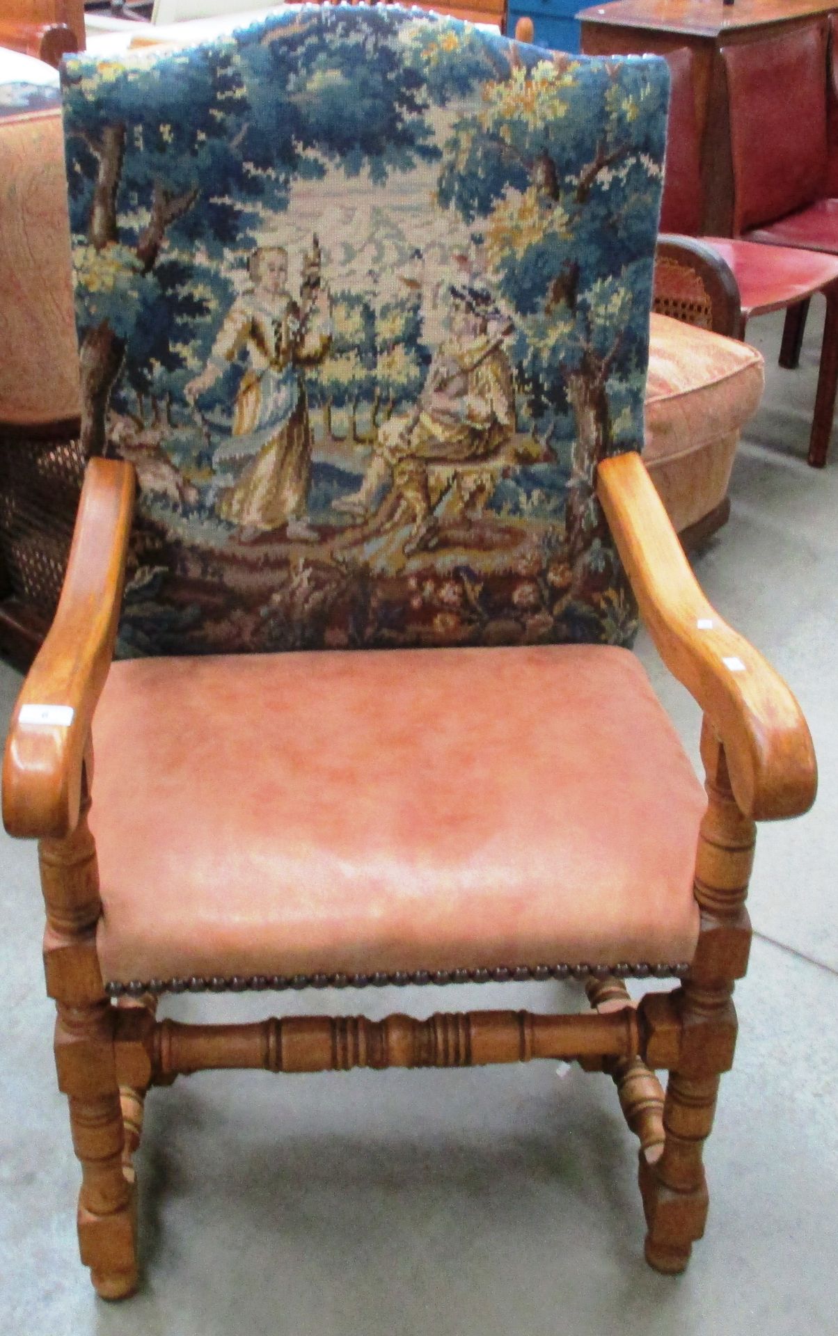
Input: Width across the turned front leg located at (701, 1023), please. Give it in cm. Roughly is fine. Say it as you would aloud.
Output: five centimetres
